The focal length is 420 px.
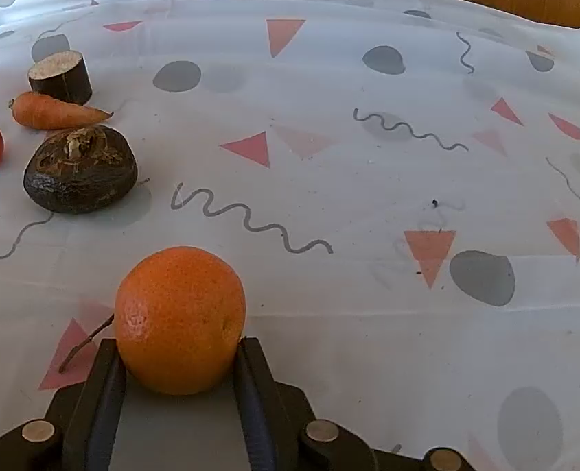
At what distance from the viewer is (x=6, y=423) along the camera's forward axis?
3.73 inches

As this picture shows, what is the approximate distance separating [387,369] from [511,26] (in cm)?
41.1

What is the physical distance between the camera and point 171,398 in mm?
112

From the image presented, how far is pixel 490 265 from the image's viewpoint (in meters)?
0.163

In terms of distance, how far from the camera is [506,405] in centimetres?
12.1

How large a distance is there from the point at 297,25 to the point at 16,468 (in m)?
0.276

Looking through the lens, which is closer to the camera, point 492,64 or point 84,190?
point 84,190

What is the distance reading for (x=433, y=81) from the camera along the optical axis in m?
0.268

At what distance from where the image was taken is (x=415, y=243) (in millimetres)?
167

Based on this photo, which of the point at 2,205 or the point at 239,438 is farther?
the point at 2,205

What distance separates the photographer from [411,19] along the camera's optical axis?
33.1 cm

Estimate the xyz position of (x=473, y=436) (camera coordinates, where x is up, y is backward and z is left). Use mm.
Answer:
(-60, -113, -62)

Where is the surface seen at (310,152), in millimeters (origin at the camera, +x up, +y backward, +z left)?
(40, -202, -11)

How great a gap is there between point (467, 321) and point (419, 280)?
0.94 inches

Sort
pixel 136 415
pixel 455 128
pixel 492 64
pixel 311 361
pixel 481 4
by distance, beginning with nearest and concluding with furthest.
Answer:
pixel 136 415
pixel 311 361
pixel 455 128
pixel 492 64
pixel 481 4

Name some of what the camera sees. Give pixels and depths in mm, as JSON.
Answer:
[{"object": "orange", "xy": [181, 319], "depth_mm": 103}, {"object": "tablecloth", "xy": [394, 172], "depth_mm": 198}]

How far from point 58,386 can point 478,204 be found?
0.622 ft

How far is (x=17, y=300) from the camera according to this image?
0.125 m
